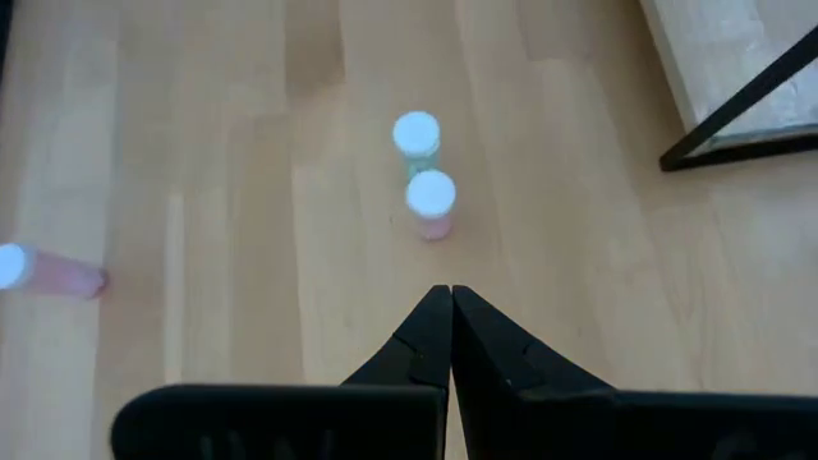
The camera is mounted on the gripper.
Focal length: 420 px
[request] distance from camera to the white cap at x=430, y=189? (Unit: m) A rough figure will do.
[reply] Depth: 0.23 meters.
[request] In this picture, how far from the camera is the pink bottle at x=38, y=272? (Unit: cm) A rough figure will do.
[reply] Around 24 centimeters.
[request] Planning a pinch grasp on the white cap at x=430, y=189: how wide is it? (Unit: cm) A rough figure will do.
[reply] I'd say 3 centimeters.
